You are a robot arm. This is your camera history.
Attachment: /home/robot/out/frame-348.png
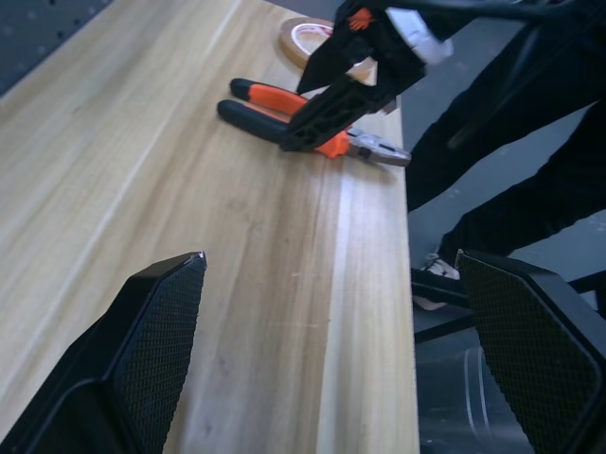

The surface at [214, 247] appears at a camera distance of 21.9cm.
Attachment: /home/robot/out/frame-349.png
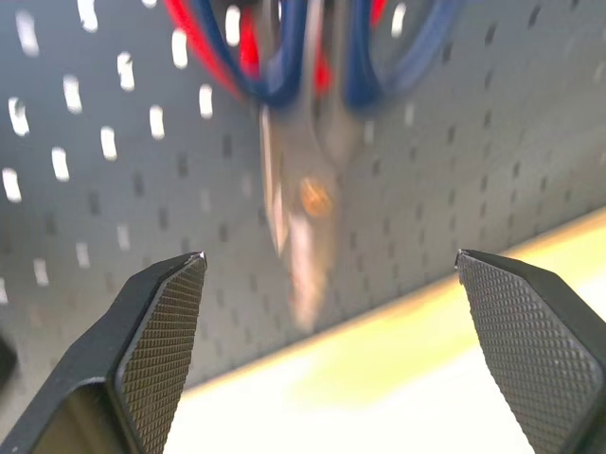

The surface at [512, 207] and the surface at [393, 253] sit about 8.8cm from each other.
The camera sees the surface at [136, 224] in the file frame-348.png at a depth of 21.1cm.
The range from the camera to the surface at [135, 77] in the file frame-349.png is 13.7cm.
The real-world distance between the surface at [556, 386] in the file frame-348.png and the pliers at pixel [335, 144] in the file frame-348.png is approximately 23.4cm.
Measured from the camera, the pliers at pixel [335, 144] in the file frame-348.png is 27.9cm away.
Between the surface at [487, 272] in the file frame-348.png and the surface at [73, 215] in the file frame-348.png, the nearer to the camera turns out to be the surface at [487, 272] in the file frame-348.png.
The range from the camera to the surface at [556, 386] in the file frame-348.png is 6.4cm.
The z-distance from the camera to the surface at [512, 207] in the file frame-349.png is 24.8cm.
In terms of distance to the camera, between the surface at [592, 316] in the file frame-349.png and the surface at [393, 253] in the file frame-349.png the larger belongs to the surface at [393, 253] in the file frame-349.png.
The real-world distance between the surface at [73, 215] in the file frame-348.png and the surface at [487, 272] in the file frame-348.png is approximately 20.5cm.
